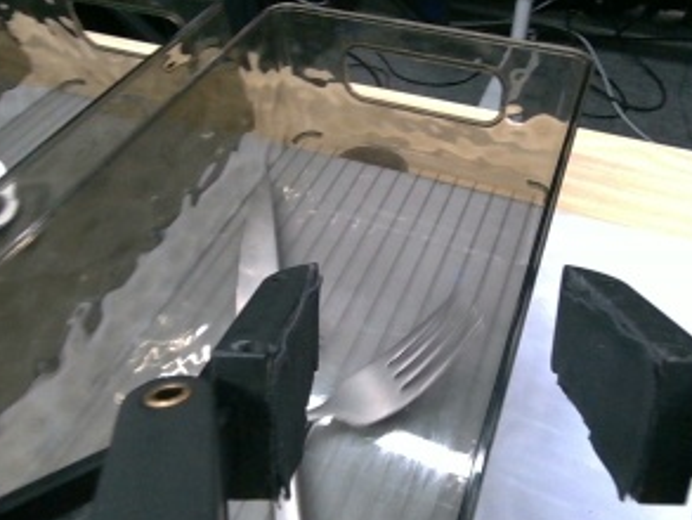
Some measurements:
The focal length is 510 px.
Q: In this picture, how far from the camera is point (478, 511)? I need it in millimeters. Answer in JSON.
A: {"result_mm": 169}
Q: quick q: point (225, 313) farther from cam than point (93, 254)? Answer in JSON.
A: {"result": true}
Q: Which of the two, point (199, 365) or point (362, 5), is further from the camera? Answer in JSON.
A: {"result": "point (362, 5)"}
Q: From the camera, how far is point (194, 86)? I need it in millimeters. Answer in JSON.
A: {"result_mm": 219}
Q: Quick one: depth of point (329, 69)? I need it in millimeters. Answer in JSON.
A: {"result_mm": 266}
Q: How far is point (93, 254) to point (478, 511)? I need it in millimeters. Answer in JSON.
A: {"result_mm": 164}
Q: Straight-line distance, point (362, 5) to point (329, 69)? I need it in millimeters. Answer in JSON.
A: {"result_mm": 1572}
